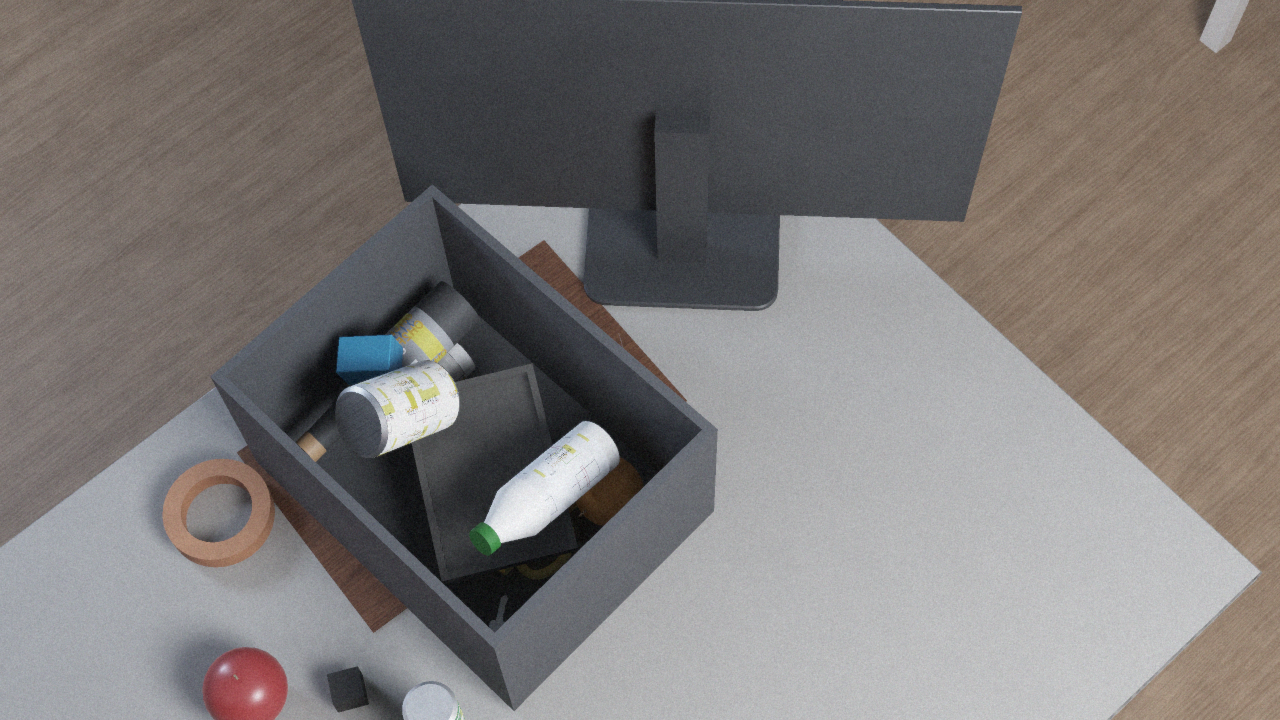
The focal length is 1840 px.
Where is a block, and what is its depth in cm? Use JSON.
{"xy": [367, 357], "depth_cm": 188.8}
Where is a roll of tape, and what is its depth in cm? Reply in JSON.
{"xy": [203, 481], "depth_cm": 197.5}
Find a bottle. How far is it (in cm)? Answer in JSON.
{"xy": [547, 487], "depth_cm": 178.8}
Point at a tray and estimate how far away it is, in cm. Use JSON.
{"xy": [482, 465], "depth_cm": 190.3}
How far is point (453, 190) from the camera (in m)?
2.024
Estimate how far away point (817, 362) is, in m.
2.045
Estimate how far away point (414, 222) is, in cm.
189.6
